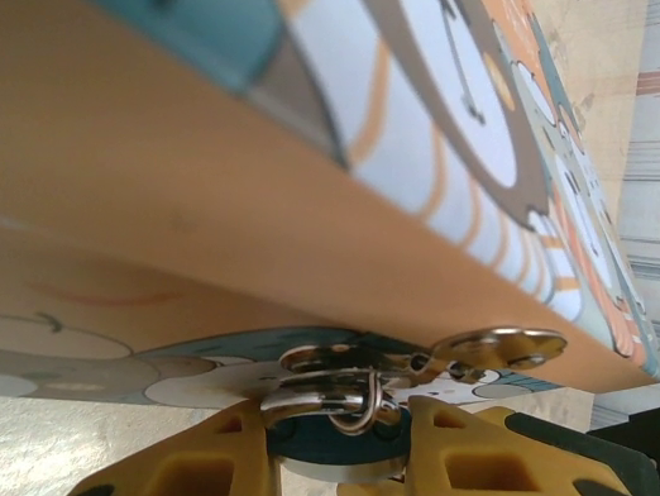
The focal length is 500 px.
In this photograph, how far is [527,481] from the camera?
68 millimetres

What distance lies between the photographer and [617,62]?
0.483m

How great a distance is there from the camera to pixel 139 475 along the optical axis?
6.9cm

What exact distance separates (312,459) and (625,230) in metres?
0.648

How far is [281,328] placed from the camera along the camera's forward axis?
6.1 cm

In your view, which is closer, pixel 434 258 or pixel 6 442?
pixel 434 258

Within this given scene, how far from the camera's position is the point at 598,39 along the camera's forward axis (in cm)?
42.8

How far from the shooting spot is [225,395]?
3.93 inches

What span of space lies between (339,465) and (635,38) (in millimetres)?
606

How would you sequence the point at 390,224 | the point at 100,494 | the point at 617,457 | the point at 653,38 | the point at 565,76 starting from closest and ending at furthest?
1. the point at 390,224
2. the point at 100,494
3. the point at 617,457
4. the point at 565,76
5. the point at 653,38

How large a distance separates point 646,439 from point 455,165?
0.141 meters

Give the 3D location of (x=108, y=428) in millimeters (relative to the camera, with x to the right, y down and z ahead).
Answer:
(-63, 51, 141)

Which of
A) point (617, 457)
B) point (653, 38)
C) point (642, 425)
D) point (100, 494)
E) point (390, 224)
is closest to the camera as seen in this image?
point (390, 224)

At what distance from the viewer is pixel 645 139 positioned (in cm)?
60.0

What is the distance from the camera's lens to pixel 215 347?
70mm

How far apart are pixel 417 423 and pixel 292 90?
0.066 meters

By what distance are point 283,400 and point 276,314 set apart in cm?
3.0

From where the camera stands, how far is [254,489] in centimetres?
6.7

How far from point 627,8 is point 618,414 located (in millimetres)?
460

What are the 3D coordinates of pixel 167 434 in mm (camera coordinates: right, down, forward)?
(-51, 59, 155)

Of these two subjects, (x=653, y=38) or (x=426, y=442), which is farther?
(x=653, y=38)

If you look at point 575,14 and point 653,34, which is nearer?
point 575,14

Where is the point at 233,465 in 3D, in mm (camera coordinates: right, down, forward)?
(-14, 31, 70)
